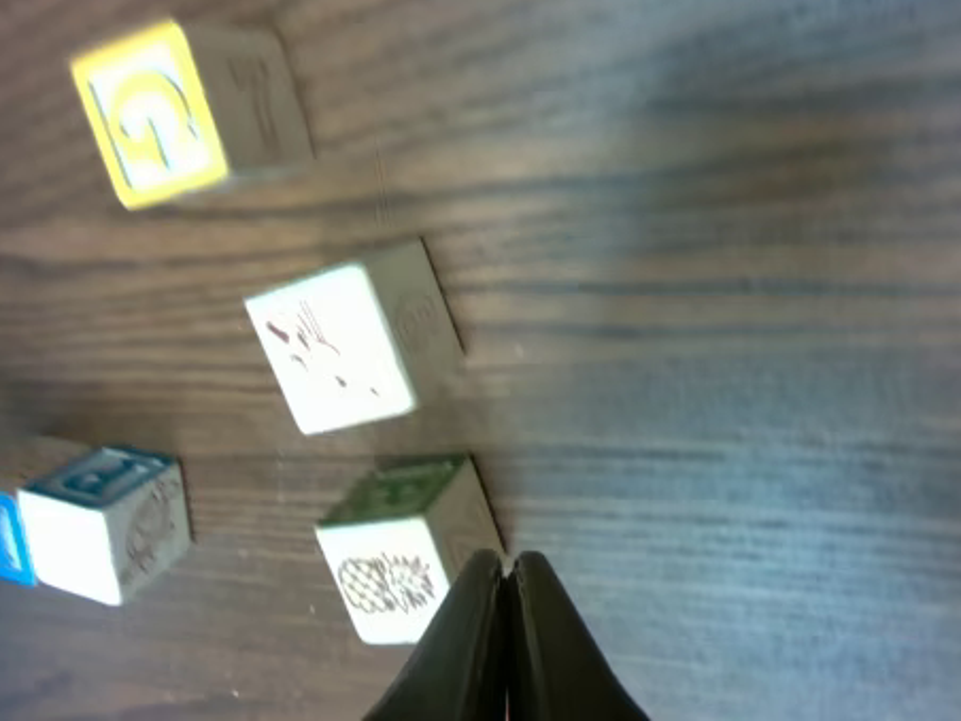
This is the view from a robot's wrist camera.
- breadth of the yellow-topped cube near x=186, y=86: 4.1 cm
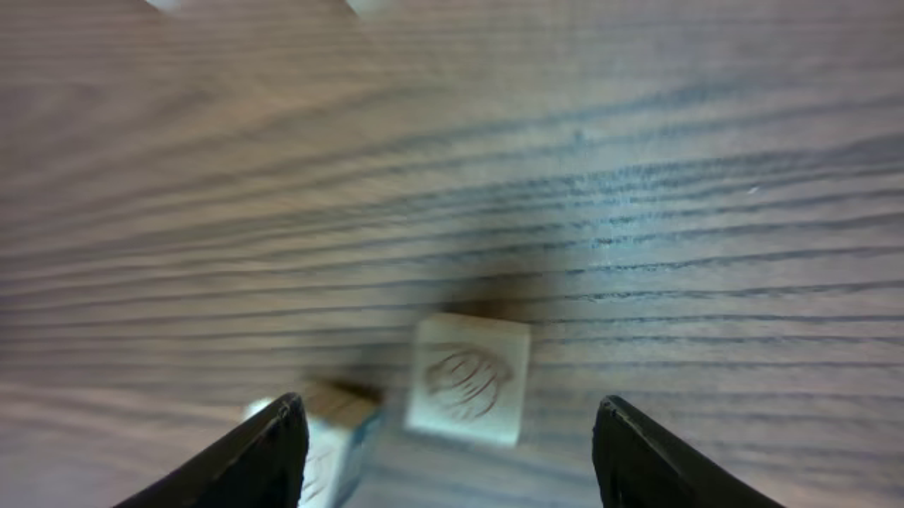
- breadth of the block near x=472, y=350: 3.7 cm
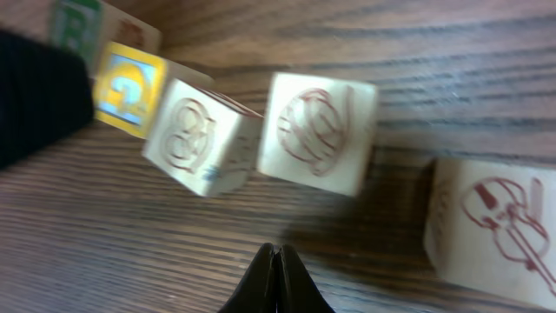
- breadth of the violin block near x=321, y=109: 3.0 cm
